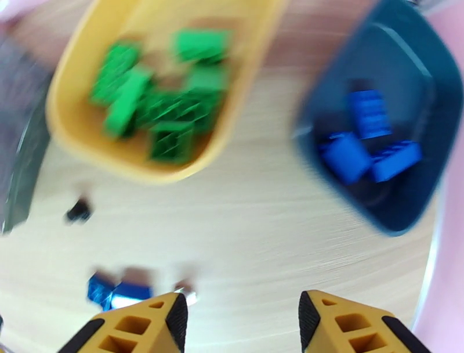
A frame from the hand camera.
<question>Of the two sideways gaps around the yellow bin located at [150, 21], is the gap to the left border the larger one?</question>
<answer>No</answer>
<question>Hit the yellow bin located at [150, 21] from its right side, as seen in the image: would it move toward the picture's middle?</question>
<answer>No</answer>
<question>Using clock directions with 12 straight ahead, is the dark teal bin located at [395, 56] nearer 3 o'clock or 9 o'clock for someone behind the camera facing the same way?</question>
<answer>3 o'clock</answer>
